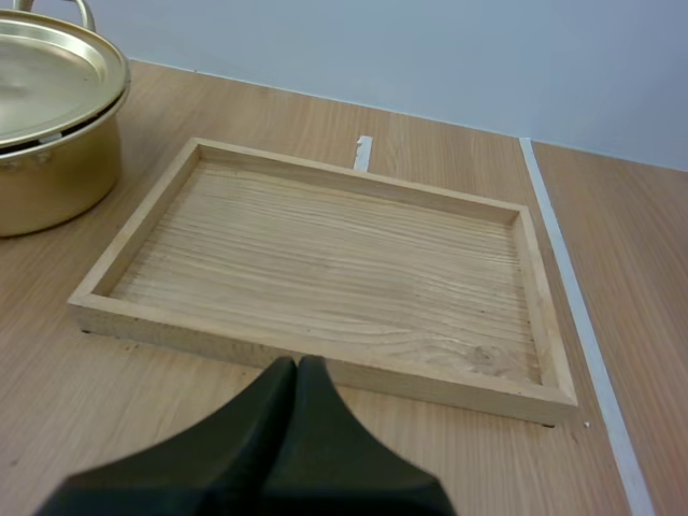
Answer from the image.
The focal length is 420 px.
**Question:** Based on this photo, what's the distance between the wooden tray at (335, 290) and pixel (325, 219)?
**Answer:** 2.5 in.

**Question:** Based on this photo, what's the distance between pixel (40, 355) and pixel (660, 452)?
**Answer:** 13.1 in.

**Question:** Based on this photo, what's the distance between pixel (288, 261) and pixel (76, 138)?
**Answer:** 5.4 in.

